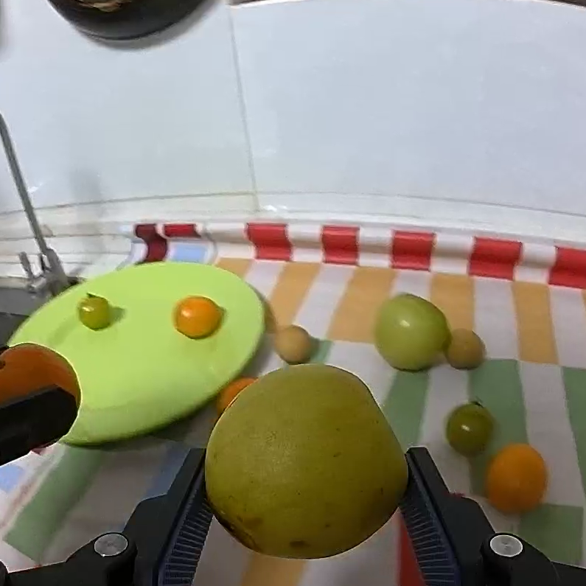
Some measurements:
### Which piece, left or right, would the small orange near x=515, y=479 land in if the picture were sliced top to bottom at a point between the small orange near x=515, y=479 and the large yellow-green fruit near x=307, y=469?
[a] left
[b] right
[b] right

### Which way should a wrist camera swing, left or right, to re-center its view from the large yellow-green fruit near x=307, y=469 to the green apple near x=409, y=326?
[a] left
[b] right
[b] right

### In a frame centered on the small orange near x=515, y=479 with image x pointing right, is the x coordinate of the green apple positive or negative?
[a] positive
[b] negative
[b] negative

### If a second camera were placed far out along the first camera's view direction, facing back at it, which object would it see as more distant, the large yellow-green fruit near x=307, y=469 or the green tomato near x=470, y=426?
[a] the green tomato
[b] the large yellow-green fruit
[b] the large yellow-green fruit

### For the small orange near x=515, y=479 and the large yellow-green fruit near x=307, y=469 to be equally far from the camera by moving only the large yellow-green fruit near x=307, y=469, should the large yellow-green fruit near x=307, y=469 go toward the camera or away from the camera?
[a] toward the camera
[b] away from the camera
[b] away from the camera

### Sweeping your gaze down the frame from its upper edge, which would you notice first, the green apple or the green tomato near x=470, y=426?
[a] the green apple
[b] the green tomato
[a] the green apple

